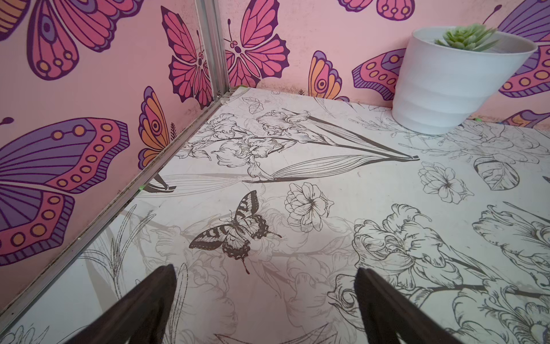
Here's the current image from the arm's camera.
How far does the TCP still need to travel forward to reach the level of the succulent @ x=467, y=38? Projected onto the approach axis, the distance from the fingertips to the succulent @ x=467, y=38 comes to 9.0 in.
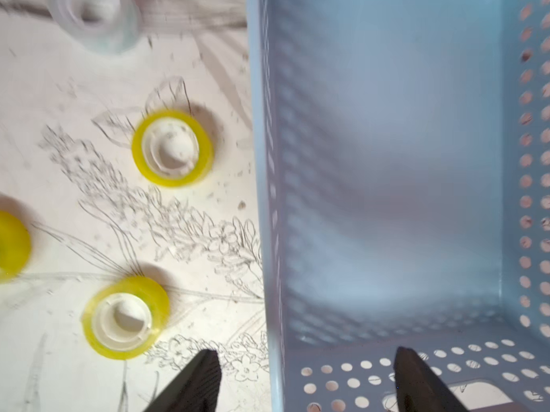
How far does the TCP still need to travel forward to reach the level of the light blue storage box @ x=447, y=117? Projected onto the approach axis, the distance from the fingertips to the light blue storage box @ x=447, y=117 comes to 6.6 in.
